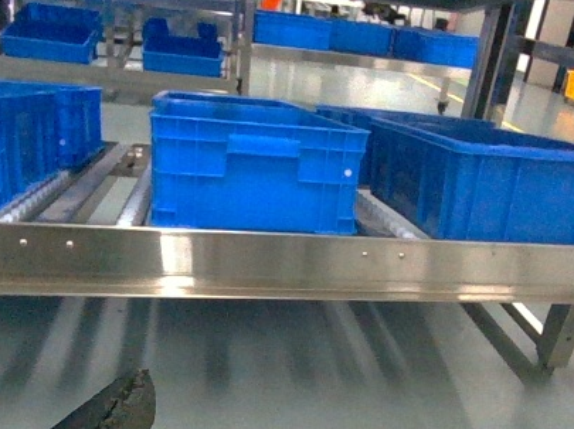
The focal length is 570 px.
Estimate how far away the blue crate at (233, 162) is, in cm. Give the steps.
True size ≈ 28.8 cm
Endpoints: (155, 158), (357, 169)
Size in the image = sqrt((357 - 155)^2 + (169 - 158)^2) = 202 px
Depth = focal length * true size / size in the image = 570 * 28.8 / 202 = 81.3 cm
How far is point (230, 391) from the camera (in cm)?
107.2
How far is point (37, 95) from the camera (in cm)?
100.7
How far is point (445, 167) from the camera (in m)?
0.90
